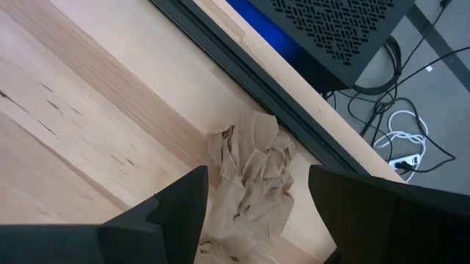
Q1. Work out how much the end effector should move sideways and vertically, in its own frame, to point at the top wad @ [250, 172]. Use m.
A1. Left by 0.001 metres / down by 0.033 metres.

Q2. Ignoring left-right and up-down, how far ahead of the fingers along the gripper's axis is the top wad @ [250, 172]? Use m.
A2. 0.059 metres.

